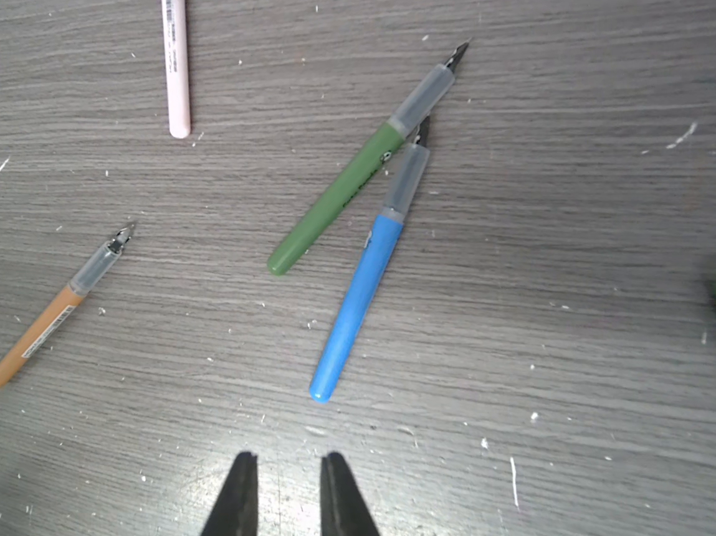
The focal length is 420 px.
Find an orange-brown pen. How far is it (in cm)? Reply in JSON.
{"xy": [83, 282], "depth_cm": 22.4}
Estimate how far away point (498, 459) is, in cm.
16.5
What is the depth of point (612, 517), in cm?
15.2
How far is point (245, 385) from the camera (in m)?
0.201
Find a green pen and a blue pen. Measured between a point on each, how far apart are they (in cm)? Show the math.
Green pen: pixel (424, 98), depth: about 17.5 cm
Blue pen: pixel (415, 155), depth: about 17.5 cm
Difference across the image: about 2.3 cm
Depth difference = 17.5 - 17.5 = 0.0 cm
Straight-line distance = sqrt(difference across the image^2 + depth difference^2) = sqrt(2.3^2 + 0.0^2) = 2.3 cm
